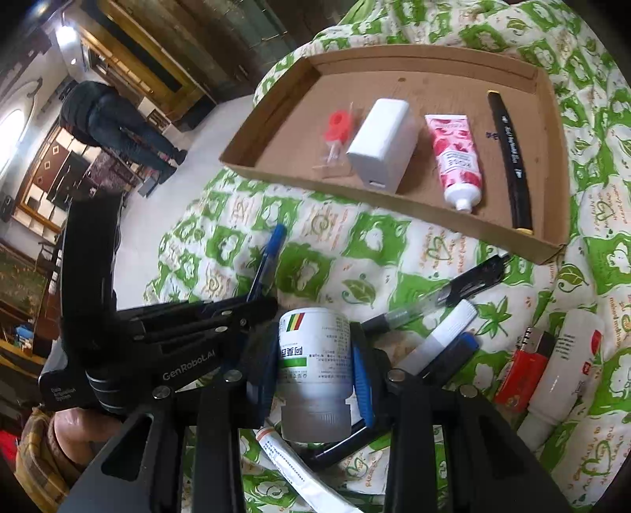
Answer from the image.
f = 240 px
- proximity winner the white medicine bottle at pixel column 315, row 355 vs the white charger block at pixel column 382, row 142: the white medicine bottle
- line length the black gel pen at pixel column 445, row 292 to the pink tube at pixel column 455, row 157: 92 mm
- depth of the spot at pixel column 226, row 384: 70 mm
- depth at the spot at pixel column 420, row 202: 124 mm
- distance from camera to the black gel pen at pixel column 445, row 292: 130 mm
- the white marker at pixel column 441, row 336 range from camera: 121 mm
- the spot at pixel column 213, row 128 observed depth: 1794 mm
